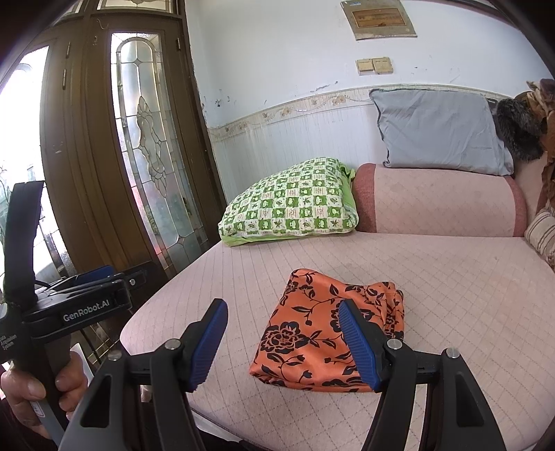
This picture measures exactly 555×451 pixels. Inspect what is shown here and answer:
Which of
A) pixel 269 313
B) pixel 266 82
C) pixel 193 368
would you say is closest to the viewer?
pixel 193 368

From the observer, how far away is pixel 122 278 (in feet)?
0.41

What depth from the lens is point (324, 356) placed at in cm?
27.2

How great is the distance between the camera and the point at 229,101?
111.7 cm

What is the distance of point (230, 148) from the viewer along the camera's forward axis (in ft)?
4.21

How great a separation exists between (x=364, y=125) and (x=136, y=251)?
1.25 metres

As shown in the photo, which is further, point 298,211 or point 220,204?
point 220,204

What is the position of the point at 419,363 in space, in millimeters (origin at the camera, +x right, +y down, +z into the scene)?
(61, 51, 66)

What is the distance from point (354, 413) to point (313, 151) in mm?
1104

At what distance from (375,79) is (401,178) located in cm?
52.2

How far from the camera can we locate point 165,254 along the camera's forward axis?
3.429ft

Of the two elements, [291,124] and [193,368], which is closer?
[193,368]

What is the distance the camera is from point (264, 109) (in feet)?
3.46

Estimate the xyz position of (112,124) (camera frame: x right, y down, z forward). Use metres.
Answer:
(-0.792, -0.571, 0.678)

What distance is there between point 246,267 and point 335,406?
494 mm

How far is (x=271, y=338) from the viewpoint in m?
0.33

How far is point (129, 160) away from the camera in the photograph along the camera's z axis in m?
0.81

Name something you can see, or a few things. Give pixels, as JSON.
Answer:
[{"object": "bed", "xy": [468, 295]}]
